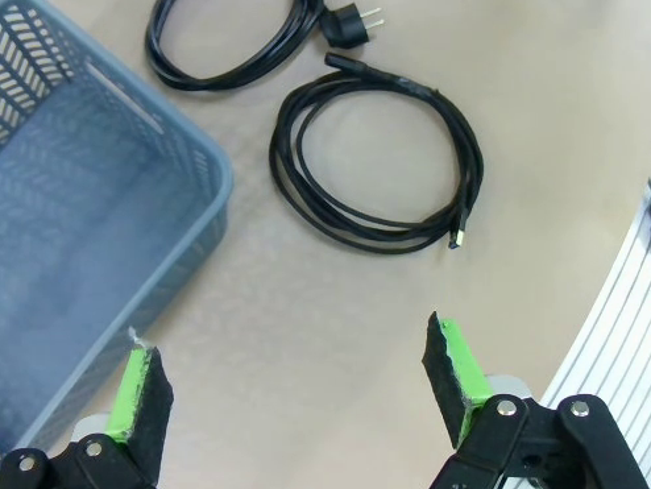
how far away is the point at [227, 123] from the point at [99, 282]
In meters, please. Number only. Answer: 0.164
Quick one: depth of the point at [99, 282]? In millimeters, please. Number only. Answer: 344
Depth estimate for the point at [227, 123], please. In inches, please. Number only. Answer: 14.8
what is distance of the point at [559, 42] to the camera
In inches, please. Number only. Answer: 16.8
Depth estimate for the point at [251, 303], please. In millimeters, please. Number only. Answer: 360
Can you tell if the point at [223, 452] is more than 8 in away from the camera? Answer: Yes
